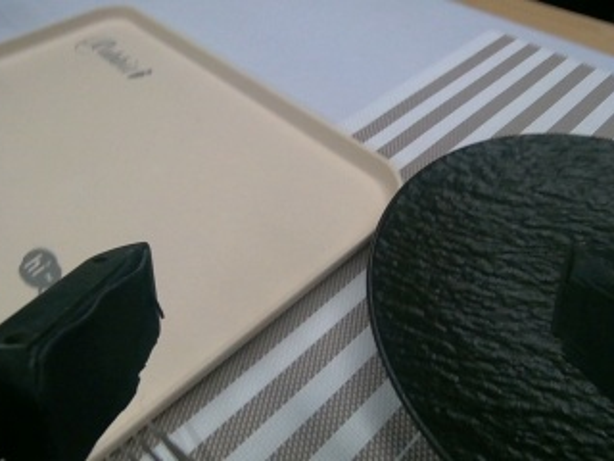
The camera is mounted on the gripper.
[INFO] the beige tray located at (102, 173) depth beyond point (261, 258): 4.9 cm
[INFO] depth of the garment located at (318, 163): no garment in view
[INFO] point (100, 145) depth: 29.1 cm
